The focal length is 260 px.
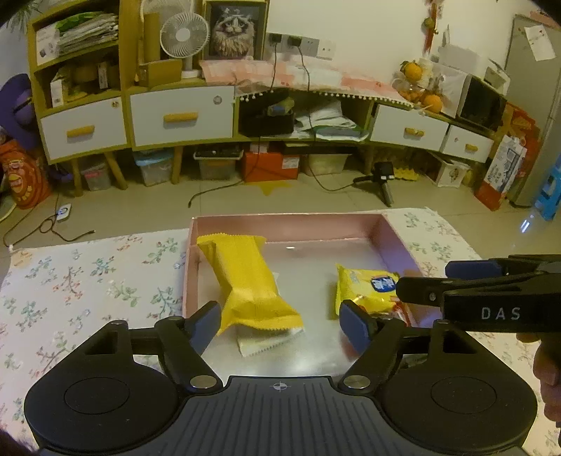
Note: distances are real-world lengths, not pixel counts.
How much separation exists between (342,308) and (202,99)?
2.776ft

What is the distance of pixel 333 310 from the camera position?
271mm

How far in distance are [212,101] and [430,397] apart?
0.912 m

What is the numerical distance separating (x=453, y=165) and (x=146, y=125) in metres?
1.470

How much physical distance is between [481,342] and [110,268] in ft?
1.572

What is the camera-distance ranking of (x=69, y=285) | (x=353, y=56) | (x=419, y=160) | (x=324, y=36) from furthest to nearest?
(x=419, y=160)
(x=353, y=56)
(x=324, y=36)
(x=69, y=285)

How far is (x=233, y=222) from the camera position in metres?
0.302

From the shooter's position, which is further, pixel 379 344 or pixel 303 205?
pixel 303 205

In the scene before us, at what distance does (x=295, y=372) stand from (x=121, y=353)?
181 mm

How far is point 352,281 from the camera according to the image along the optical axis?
0.874 ft

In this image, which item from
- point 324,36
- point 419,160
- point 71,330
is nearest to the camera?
point 71,330

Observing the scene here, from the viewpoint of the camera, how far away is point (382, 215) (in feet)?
1.105

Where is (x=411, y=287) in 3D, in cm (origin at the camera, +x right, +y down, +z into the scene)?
(8.1, 2.8, 14.8)

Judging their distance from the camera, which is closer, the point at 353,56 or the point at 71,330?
the point at 71,330

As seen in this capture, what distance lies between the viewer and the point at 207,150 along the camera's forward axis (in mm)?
907

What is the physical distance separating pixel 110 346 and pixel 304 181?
105.1cm

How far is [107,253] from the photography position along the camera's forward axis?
286 millimetres

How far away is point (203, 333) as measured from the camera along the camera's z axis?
0.367ft

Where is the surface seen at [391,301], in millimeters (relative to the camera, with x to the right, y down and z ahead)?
(117, 62, 255)

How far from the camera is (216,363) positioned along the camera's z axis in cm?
21.2

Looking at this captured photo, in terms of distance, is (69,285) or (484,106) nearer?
(69,285)

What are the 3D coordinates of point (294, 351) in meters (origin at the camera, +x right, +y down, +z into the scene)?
(0.012, 0.101, 0.231)

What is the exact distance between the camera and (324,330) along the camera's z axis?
25.1cm
